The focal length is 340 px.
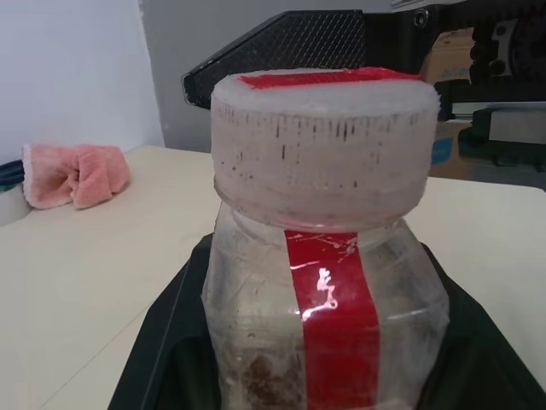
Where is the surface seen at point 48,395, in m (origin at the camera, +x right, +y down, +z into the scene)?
(-0.158, 0.132, 0.233)

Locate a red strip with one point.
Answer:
(336, 329)

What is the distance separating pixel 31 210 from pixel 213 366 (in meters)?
0.551

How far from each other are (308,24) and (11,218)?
21.04 inches

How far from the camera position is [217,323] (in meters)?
0.059

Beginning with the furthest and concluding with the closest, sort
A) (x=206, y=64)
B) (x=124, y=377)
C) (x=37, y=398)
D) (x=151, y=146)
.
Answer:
(x=151, y=146) > (x=37, y=398) > (x=206, y=64) > (x=124, y=377)

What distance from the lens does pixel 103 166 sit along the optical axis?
19.01 inches

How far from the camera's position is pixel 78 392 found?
9.22 inches

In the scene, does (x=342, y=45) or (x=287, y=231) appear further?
(x=342, y=45)

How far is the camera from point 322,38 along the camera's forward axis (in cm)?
9.0

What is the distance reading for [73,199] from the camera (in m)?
0.481

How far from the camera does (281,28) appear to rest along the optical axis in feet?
0.283

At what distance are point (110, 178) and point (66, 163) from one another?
0.062 m

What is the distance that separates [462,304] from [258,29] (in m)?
0.080

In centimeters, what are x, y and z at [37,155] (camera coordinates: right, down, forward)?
(-34.7, -7.5, 48.7)

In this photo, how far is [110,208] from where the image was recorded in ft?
1.613

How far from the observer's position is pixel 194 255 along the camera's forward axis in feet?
0.239

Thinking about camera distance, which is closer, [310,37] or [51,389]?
[310,37]
